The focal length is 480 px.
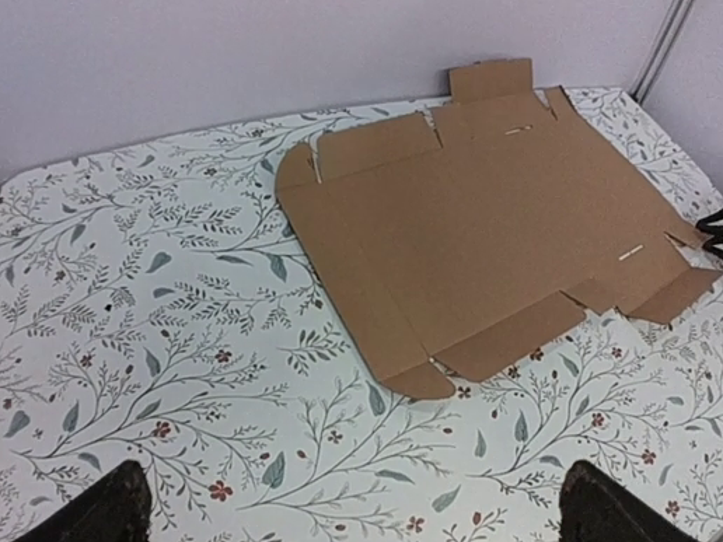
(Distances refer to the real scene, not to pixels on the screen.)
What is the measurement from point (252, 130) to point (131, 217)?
205mm

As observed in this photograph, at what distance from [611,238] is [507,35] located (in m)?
0.347

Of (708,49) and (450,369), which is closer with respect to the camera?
(450,369)

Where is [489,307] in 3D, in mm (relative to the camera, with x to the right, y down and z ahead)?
(136, 39, 495)

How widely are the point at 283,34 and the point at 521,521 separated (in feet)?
1.949

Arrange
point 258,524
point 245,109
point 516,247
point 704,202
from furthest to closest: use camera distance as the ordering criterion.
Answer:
point 704,202
point 245,109
point 516,247
point 258,524

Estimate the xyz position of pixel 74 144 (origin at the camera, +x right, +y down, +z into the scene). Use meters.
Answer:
(-0.384, -0.166, 0.545)

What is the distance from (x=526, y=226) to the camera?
569 mm

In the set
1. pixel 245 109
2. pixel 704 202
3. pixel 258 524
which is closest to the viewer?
pixel 258 524

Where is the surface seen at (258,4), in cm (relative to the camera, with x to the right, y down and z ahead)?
(-12.1, -31.4, 49.5)

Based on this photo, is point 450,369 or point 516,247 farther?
point 516,247

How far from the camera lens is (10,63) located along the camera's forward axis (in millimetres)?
415

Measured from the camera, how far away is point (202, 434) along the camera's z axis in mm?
386

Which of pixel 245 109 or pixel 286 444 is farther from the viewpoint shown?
pixel 245 109

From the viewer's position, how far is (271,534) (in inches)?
13.56

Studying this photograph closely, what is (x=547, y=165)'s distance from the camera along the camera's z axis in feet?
2.112

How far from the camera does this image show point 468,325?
48.0 centimetres

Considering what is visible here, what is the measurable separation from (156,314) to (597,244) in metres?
0.530

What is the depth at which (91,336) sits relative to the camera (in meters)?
0.421

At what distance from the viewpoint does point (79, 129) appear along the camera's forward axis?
20.87 inches

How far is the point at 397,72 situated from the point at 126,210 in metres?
0.417

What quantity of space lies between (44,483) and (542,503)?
44.6cm

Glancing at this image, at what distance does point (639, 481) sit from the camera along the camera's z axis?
39.2 centimetres
